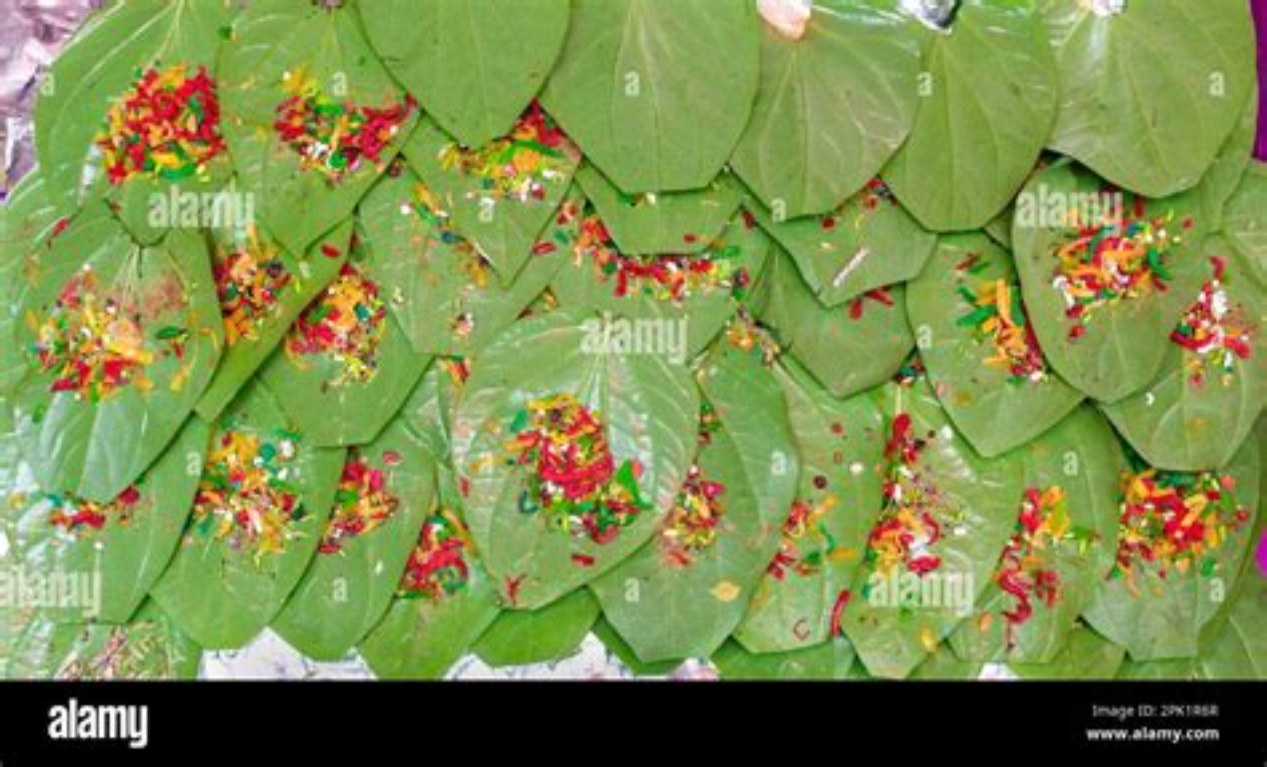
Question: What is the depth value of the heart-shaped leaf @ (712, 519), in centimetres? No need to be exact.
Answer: Its depth is about 93 centimetres.

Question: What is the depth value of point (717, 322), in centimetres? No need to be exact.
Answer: Its depth is about 92 centimetres.

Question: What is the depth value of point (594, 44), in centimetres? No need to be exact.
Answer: Its depth is about 89 centimetres.

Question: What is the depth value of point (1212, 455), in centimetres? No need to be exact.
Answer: Its depth is about 94 centimetres.

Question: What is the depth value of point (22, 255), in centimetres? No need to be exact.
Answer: Its depth is about 91 centimetres.

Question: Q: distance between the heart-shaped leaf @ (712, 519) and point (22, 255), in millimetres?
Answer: I'd say 303 millimetres.

